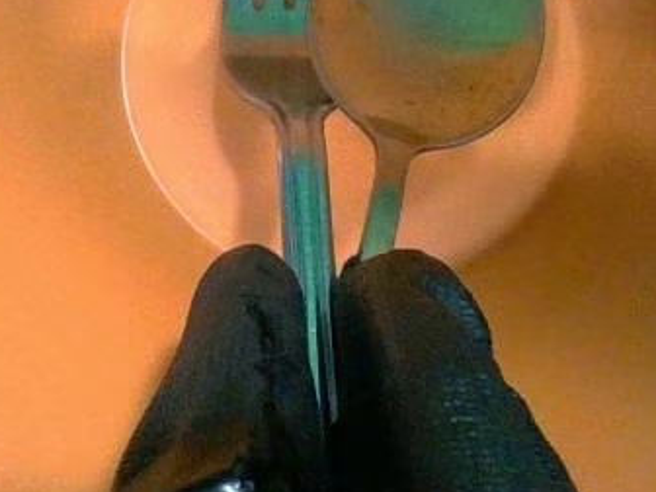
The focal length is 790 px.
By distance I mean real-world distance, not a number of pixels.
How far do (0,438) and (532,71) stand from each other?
104mm

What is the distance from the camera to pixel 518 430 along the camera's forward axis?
6.6cm

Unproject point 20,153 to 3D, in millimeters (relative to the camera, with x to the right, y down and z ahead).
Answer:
(-54, -16, 133)

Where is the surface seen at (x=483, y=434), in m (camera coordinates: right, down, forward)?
(0.012, 0.015, 0.065)

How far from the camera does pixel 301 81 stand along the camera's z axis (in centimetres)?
13.4

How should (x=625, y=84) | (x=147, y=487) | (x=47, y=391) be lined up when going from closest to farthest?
1. (x=147, y=487)
2. (x=47, y=391)
3. (x=625, y=84)

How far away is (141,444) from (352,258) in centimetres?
6.1

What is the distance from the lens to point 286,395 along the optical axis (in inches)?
2.75

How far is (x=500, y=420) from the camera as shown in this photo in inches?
2.62

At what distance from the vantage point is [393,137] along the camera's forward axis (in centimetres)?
13.3

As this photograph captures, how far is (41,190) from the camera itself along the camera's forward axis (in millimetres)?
133

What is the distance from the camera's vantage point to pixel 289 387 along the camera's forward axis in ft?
0.234

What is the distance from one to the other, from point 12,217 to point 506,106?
0.282 ft

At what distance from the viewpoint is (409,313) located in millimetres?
78

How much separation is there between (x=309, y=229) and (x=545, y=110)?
5.7 centimetres

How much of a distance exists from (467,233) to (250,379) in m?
0.080

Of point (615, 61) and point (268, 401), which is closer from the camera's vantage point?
point (268, 401)

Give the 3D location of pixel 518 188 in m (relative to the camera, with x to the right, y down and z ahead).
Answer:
(0.033, -0.010, 0.144)

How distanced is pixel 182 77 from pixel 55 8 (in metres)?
0.026

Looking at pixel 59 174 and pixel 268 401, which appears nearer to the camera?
pixel 268 401

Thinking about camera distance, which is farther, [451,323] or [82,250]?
[82,250]

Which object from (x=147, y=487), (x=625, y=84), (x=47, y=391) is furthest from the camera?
(x=625, y=84)

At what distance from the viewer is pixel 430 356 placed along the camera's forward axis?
0.237 feet
